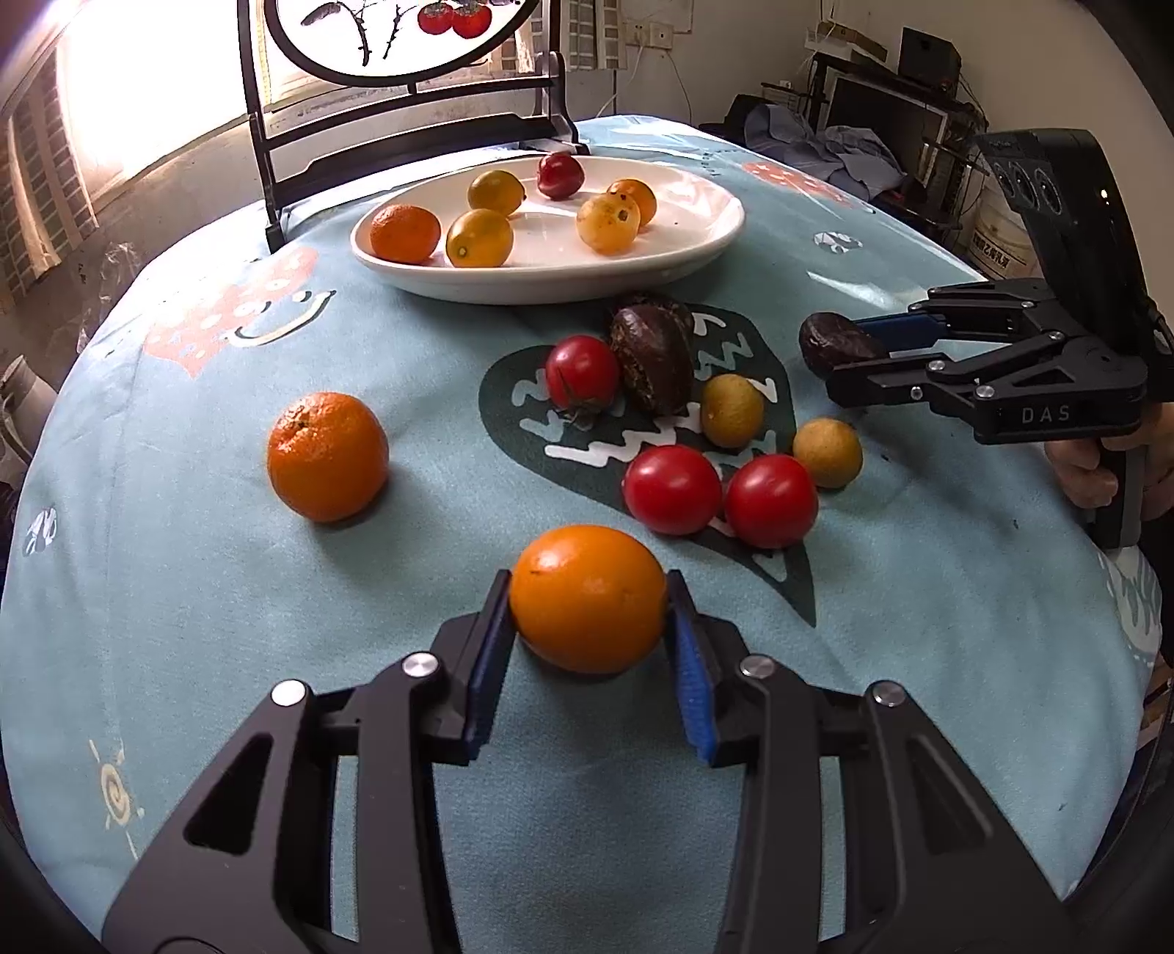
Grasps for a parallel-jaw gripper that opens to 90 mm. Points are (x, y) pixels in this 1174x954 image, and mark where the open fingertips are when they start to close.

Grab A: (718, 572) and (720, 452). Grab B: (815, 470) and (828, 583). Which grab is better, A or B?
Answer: A

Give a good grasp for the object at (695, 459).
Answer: [[714, 568], [718, 454]]

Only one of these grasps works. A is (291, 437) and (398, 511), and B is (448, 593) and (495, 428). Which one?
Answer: A

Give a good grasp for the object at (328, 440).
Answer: [[266, 525], [409, 423]]

